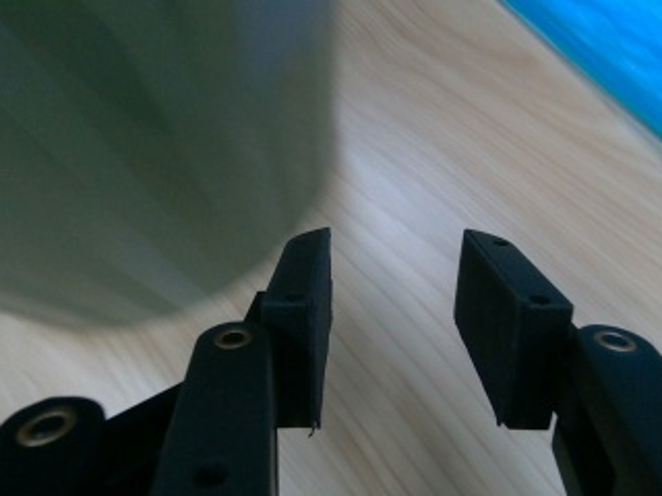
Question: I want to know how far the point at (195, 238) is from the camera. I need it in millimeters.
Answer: around 173 mm

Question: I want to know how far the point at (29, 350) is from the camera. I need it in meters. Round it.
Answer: around 0.16 m

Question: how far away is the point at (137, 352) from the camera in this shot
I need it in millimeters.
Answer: around 155 mm

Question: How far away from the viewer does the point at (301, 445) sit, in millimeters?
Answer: around 138 mm

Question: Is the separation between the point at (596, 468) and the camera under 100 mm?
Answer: yes

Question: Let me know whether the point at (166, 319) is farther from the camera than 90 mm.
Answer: yes

